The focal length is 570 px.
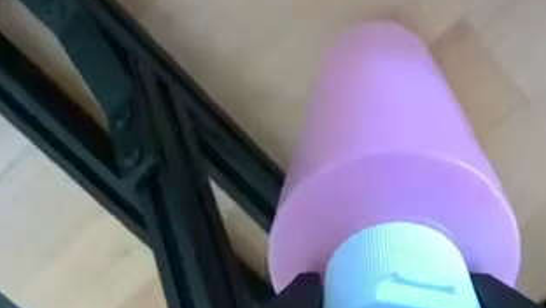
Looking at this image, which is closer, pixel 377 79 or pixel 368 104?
pixel 368 104

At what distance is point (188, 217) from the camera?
20.9cm

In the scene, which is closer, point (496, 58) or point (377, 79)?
point (377, 79)

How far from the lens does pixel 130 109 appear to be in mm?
230

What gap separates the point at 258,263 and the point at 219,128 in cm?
8.2

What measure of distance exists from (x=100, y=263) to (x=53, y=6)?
148 millimetres

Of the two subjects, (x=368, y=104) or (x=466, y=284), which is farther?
(x=368, y=104)

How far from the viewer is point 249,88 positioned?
0.267 metres

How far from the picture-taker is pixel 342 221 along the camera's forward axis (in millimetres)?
105

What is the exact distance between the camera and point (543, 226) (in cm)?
25.8

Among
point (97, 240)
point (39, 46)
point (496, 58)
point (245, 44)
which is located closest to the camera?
point (496, 58)

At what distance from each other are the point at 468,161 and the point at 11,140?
26.7 centimetres

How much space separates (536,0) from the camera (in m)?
0.221

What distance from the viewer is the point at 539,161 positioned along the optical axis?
246 mm

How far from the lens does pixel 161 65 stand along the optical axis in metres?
0.261

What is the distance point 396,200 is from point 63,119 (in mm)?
212

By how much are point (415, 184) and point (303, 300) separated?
30 millimetres

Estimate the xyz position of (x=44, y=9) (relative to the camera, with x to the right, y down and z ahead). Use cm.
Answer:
(-9.1, -5.7, 24.4)

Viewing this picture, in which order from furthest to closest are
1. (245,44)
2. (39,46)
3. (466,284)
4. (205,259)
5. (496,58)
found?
(39,46)
(245,44)
(496,58)
(205,259)
(466,284)

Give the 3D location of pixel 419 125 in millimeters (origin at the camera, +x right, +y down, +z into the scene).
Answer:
(30, -6, 116)

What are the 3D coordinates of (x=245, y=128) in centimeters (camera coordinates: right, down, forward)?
(-1.2, -1.2, 27.6)

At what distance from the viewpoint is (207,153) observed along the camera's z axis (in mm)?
261

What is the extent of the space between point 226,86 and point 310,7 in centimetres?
5.4
